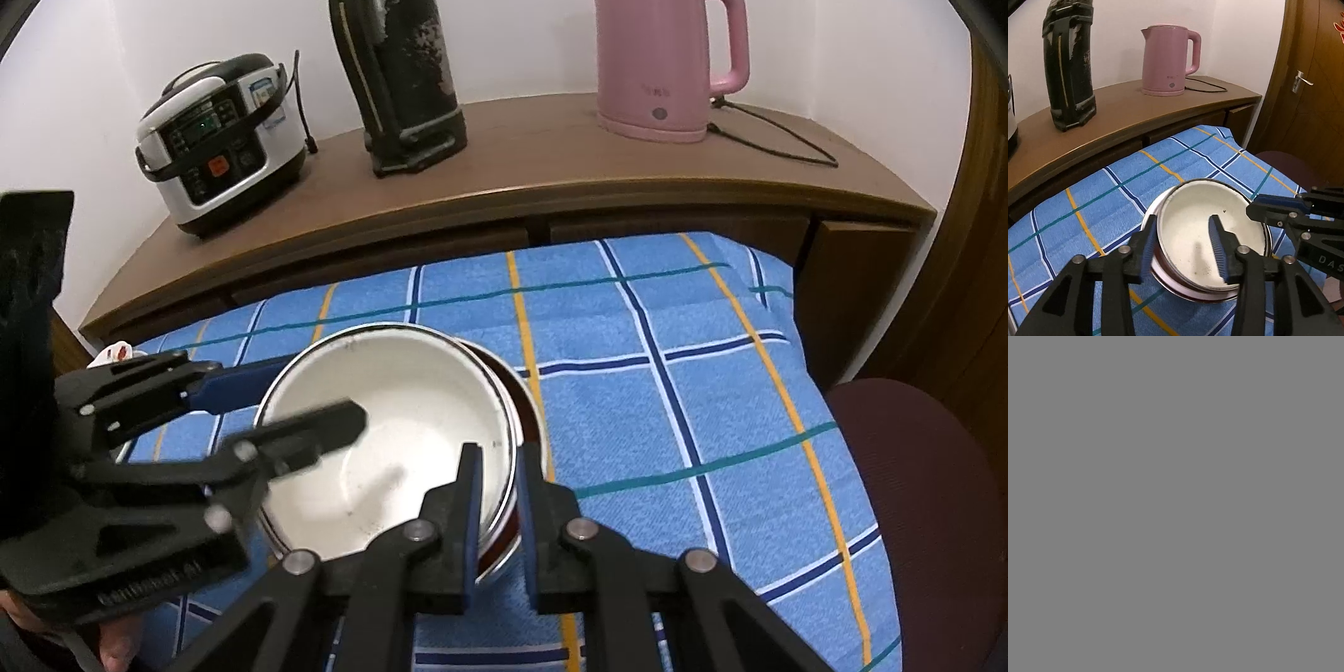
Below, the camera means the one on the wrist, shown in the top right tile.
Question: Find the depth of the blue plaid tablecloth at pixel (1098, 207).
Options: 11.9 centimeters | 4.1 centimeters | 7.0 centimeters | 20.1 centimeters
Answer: 20.1 centimeters

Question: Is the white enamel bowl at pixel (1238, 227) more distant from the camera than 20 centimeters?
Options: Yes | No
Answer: No

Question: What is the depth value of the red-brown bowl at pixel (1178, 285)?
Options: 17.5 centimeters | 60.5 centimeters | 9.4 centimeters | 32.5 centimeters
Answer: 9.4 centimeters

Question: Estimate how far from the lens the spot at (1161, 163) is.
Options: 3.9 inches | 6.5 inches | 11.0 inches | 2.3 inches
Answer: 11.0 inches

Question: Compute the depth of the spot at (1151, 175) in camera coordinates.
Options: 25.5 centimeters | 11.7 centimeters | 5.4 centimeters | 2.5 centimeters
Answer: 25.5 centimeters

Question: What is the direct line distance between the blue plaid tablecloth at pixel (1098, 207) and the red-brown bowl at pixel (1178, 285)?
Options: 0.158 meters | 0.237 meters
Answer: 0.158 meters

